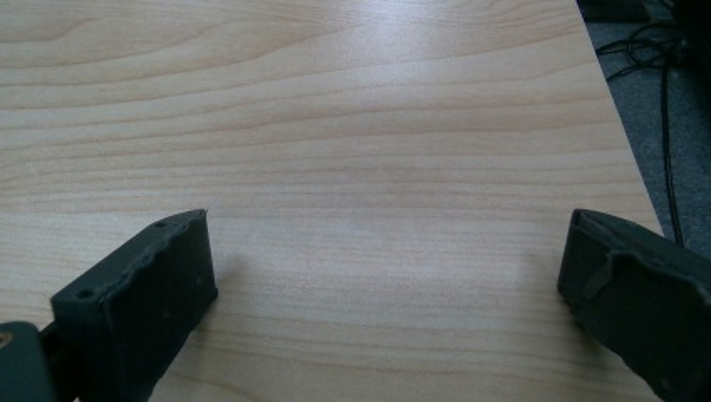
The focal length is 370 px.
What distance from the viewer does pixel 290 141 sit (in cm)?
11.8

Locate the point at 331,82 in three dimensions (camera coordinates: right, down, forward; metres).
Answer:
(-0.008, -0.042, 0.130)

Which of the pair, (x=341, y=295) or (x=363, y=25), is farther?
(x=363, y=25)

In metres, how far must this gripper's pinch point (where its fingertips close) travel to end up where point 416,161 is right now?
0.022

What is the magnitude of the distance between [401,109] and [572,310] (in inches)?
3.07

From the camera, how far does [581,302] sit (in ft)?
0.255

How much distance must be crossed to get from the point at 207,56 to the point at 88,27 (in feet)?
0.173

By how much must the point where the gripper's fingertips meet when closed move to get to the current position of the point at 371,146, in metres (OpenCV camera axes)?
(-0.003, -0.024, 0.005)

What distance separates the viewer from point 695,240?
0.870 metres

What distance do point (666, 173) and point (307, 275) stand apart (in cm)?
118.1

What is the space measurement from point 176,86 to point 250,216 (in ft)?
0.199

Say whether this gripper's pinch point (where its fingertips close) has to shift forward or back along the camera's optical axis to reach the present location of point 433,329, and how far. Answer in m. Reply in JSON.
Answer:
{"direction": "back", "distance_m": 0.020}

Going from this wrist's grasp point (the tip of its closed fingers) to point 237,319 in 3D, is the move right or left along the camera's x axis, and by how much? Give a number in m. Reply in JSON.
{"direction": "left", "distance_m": 0.039}

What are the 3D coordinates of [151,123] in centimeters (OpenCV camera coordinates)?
(-6.8, -2.6, 12.2)

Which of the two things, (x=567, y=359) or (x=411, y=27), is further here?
(x=411, y=27)

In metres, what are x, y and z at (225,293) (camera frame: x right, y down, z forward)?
(-0.034, 0.025, 0.097)

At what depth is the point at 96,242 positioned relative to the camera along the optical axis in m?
0.103

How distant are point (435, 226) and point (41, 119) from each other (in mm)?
134

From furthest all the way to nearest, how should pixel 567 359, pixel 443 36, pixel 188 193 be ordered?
1. pixel 443 36
2. pixel 188 193
3. pixel 567 359

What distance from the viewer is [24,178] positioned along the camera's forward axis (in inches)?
4.39

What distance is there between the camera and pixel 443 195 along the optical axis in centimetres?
11.0

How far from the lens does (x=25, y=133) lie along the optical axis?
4.70 inches

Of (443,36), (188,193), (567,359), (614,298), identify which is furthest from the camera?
(443,36)

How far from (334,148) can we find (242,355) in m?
0.065

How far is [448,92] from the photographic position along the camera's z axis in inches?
5.03

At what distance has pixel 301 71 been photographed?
0.132 m

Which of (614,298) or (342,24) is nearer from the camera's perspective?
(614,298)
